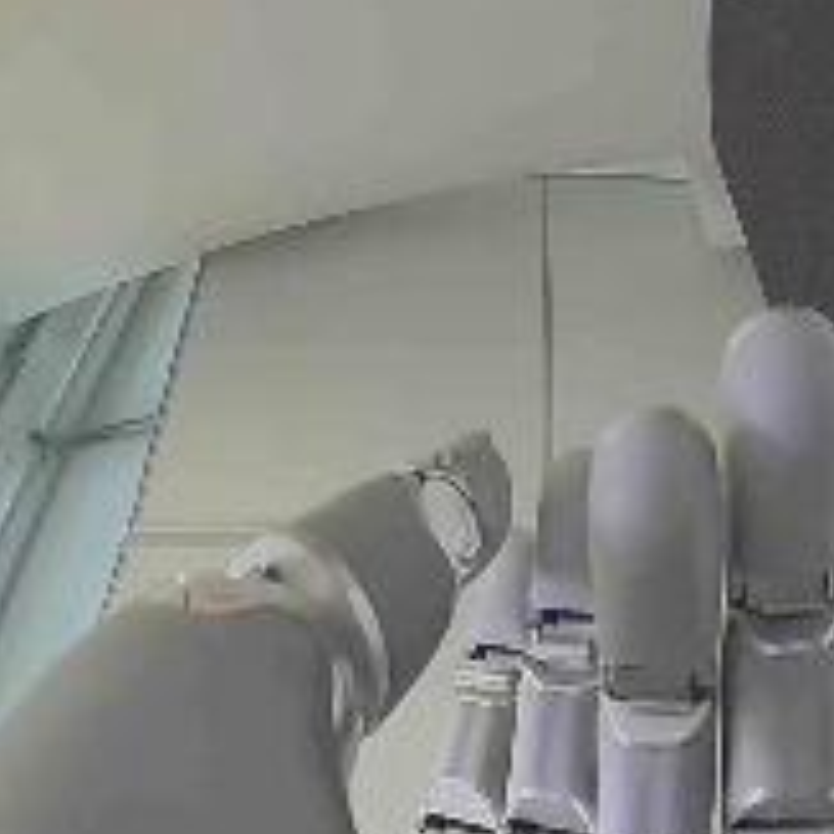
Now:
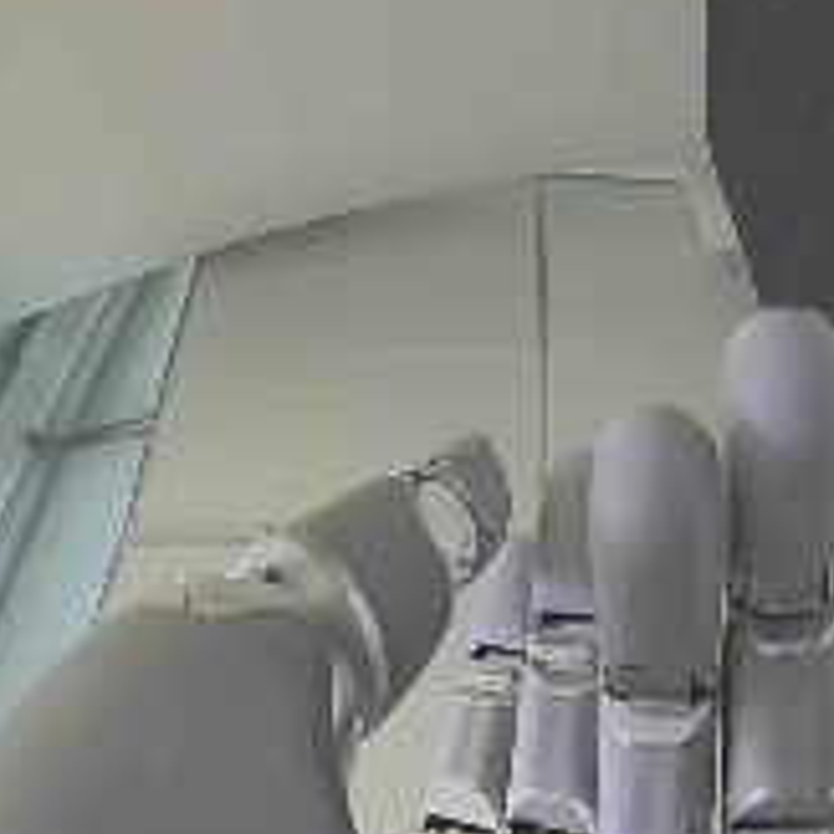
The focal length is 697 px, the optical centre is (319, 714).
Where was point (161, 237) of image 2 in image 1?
[164, 237]
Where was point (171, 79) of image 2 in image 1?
[174, 79]
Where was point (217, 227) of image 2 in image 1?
[221, 227]
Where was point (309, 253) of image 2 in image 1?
[313, 252]
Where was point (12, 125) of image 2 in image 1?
[16, 126]
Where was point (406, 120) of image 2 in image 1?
[410, 119]
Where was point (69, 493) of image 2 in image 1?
[73, 493]
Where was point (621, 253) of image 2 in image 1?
[625, 251]
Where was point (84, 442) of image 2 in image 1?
[88, 442]
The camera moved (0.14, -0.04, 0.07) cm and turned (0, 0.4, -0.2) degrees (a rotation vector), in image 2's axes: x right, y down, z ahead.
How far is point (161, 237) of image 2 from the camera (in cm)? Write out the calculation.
Match in image 1: (164, 237)
Lens distortion: too large to triangulate
Depth by eye ≈ 128.2 cm
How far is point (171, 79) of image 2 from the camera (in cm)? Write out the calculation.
Match in image 1: (174, 79)
Lens distortion: too large to triangulate
Depth by eye ≈ 101.8 cm
